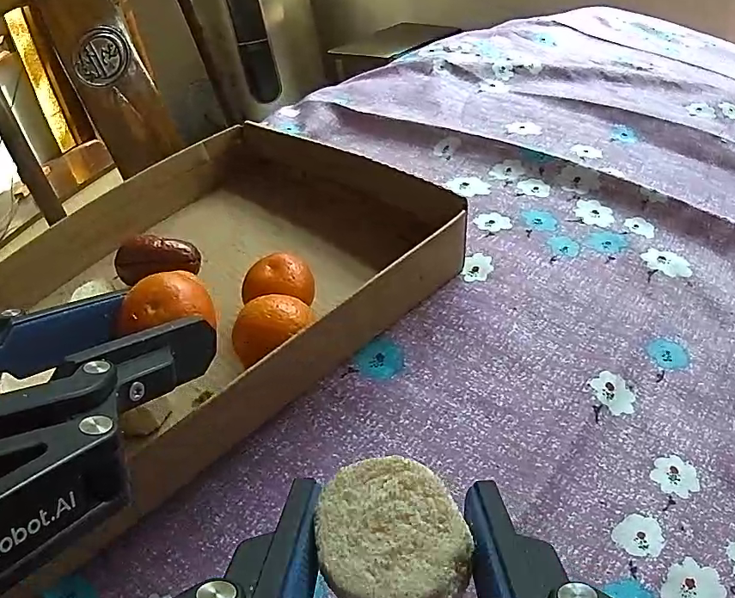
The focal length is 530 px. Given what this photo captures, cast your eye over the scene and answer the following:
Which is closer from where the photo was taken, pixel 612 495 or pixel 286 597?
pixel 286 597

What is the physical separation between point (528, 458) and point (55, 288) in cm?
30.2

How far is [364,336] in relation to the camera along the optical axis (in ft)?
0.75

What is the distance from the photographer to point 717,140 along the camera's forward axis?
310 millimetres

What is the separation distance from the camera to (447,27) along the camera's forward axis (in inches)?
62.03

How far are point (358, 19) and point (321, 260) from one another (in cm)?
187.2

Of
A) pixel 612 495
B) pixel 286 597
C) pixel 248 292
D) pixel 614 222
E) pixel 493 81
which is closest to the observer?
pixel 286 597

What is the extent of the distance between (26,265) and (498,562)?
329mm

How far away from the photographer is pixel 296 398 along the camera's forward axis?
0.720 ft

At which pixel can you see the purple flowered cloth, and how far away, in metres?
[655,243], 0.259 metres

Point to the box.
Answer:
(362, 271)

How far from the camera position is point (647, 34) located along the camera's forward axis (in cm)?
53.7

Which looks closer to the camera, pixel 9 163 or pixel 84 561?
pixel 84 561

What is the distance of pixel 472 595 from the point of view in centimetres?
14.7

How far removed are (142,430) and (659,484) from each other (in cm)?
20.8

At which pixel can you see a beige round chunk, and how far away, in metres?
(395, 541), 0.092 metres

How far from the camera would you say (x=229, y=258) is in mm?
296

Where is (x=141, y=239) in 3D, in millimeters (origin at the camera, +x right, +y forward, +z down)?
(-122, 267, -34)

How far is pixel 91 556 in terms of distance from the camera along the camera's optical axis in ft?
0.56

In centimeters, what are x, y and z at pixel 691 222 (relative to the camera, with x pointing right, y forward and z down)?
(18.3, 25.9, -4.8)
